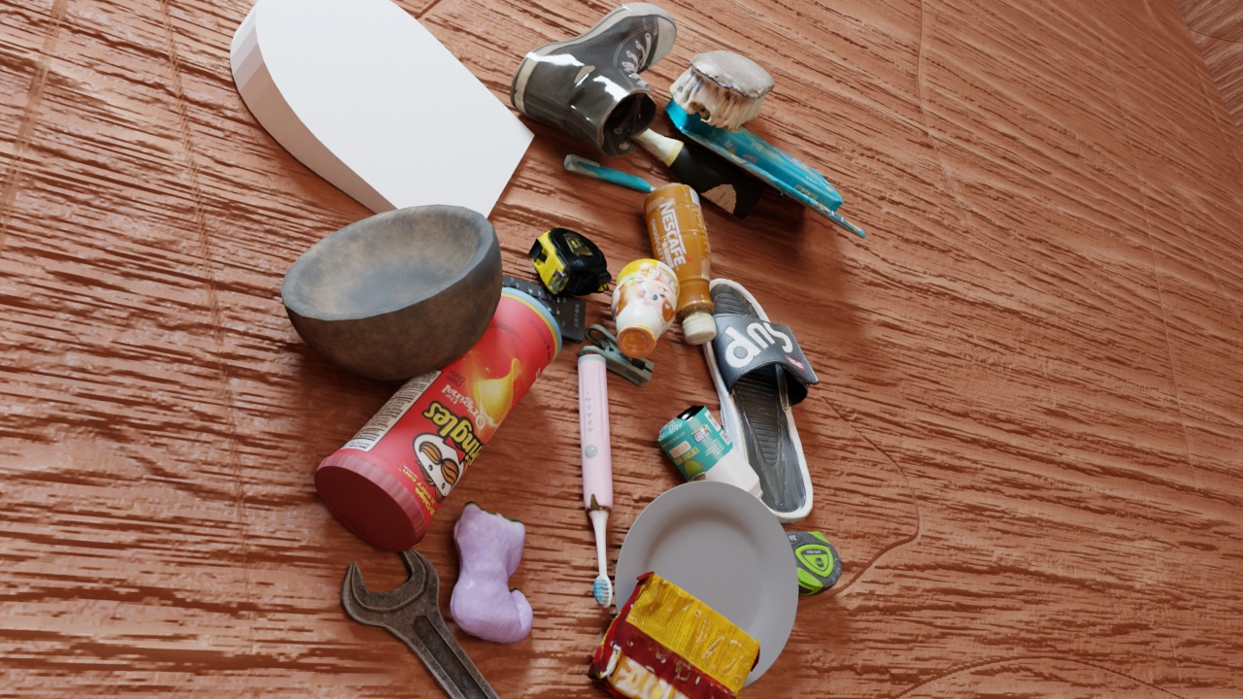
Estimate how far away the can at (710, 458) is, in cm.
81.9
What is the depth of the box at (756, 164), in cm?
101.4
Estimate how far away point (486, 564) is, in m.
0.652
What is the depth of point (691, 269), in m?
0.882
